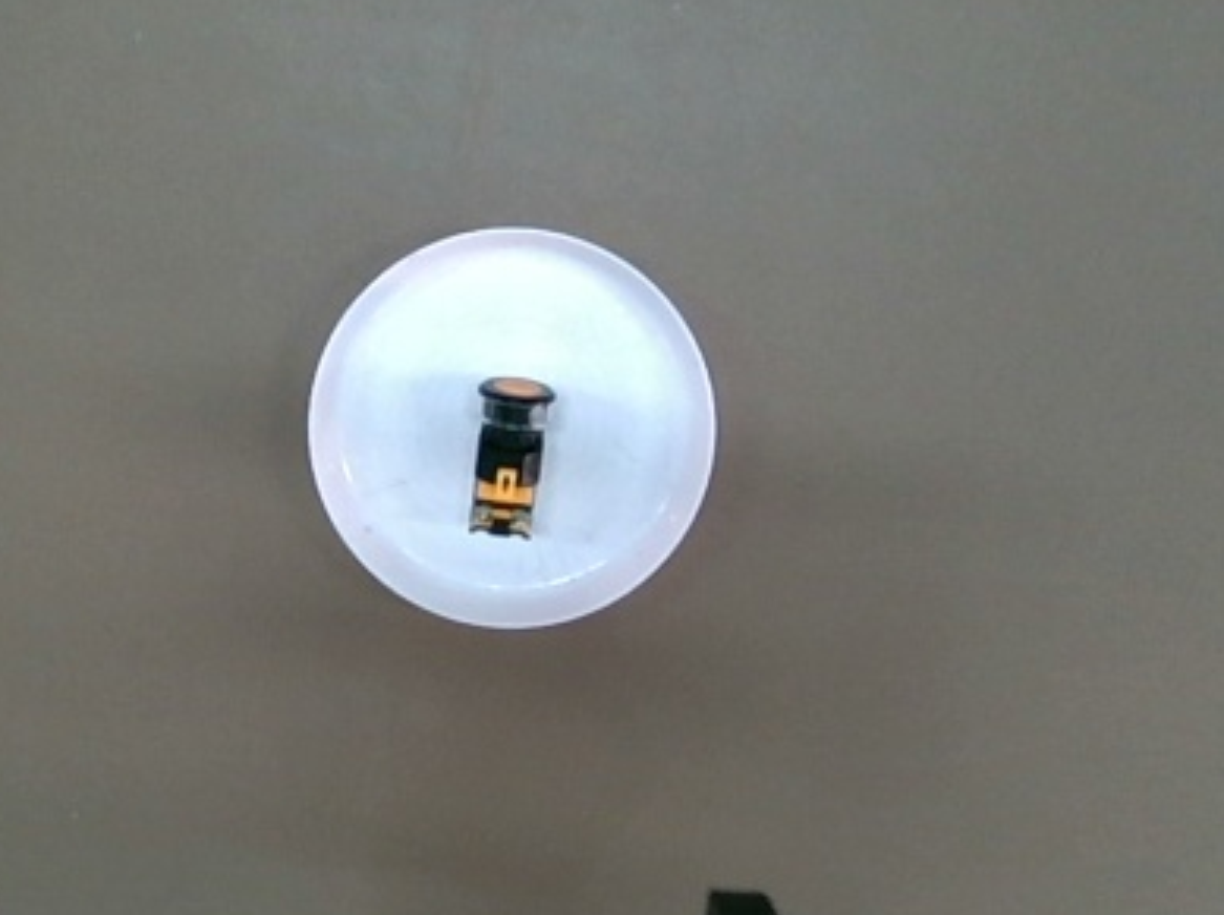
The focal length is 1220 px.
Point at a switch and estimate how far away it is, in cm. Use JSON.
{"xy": [511, 451], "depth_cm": 53.6}
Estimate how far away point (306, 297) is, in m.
0.56
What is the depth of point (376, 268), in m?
0.56
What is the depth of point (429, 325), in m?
0.55
